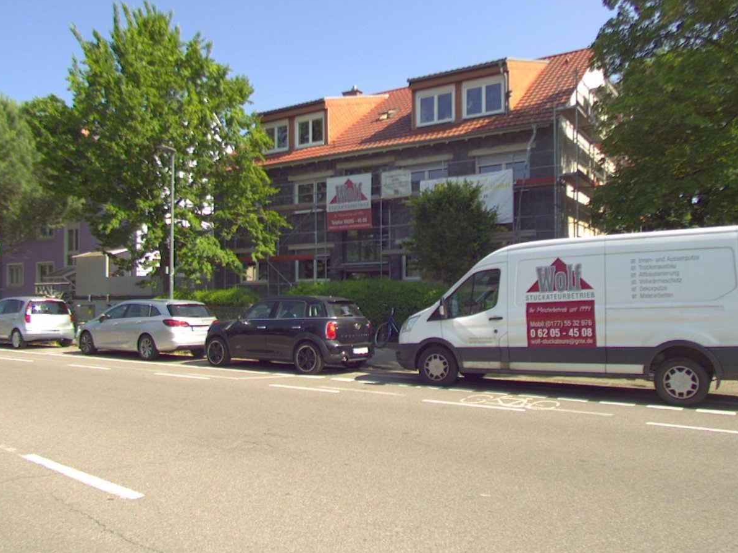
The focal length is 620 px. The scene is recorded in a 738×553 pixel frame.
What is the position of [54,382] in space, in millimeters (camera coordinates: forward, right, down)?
(10976, -5702, 1868)

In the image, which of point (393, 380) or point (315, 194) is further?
point (315, 194)

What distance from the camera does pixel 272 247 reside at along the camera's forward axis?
23886mm

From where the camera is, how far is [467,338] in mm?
10313

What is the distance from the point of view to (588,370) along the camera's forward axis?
9.35 meters

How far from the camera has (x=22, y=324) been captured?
17.8 metres

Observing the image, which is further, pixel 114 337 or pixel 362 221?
pixel 362 221

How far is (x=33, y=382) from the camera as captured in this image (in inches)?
423

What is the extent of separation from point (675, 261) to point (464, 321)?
3250 mm

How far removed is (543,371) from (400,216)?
1425 cm

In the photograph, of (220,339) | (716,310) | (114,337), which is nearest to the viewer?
(716,310)

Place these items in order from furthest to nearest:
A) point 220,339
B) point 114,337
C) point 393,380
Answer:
point 114,337, point 220,339, point 393,380

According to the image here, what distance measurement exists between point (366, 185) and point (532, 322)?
47.0ft

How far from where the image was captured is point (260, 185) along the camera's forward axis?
23.7m

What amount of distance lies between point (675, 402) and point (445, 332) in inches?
140

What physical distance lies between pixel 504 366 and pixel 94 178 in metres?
16.2

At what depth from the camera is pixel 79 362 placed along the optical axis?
14.6 meters

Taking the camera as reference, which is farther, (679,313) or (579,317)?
(579,317)

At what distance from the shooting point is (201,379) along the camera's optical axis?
11.4m

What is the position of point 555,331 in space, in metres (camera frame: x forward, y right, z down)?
(9.57, 2.86, 0.82)

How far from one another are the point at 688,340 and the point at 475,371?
10.5 ft

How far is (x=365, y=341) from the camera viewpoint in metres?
12.5

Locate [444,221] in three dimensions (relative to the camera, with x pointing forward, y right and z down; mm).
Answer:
(17237, 2084, -1490)
